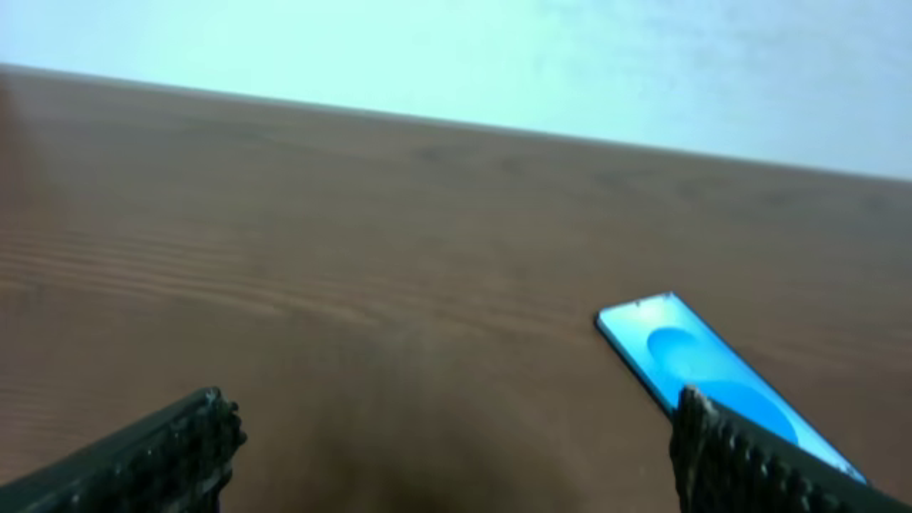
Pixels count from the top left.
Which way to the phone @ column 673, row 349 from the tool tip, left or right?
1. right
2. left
1. right
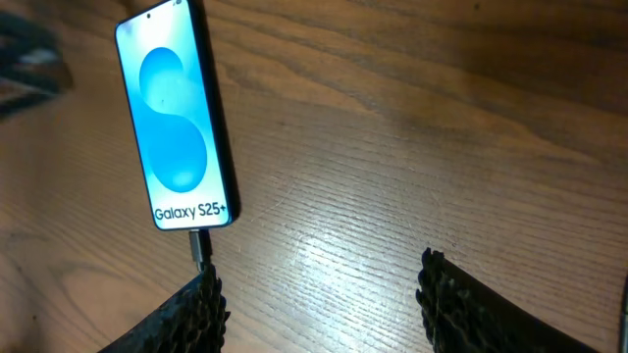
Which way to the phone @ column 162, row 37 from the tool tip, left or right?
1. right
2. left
2. left
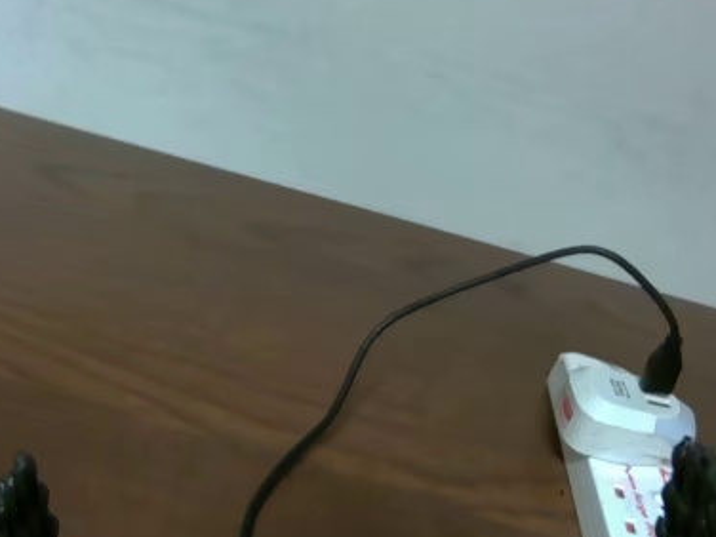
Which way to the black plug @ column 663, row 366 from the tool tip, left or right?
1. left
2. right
2. right
